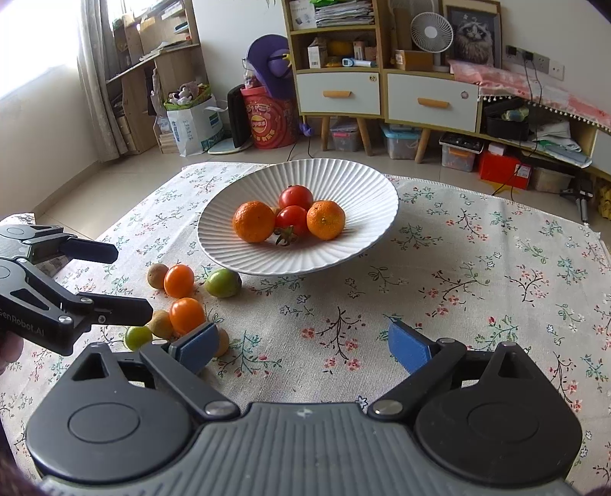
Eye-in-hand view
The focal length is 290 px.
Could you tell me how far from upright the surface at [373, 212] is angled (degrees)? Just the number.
61
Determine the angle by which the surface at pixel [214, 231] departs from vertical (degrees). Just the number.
62
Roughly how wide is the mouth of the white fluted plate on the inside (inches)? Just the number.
7.6
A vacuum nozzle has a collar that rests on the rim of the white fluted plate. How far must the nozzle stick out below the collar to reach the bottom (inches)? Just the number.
1.2
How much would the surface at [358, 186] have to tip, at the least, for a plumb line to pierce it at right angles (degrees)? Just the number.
28
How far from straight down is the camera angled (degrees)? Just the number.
49
